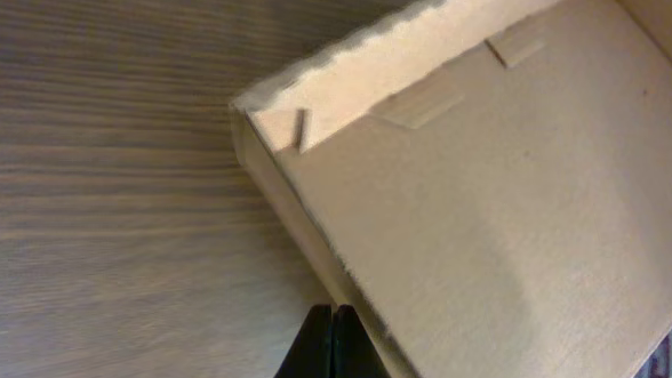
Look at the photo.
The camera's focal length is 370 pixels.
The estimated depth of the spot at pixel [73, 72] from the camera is 13.3cm.
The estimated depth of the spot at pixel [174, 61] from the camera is 14.6cm.
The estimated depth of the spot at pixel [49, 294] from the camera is 13.7cm.
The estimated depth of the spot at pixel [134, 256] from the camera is 14.8cm.
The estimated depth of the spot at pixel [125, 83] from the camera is 14.0cm.
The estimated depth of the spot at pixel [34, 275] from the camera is 13.4cm.
